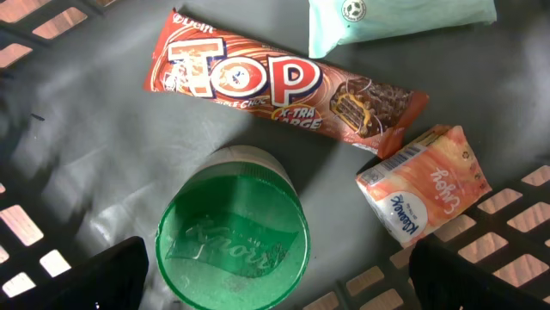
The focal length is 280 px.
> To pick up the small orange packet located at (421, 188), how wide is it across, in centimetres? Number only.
7.3
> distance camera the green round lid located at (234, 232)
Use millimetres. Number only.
117
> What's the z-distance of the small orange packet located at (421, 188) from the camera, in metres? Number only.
0.179
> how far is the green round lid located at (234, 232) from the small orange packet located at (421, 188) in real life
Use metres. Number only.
0.127
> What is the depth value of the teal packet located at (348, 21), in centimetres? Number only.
16.7
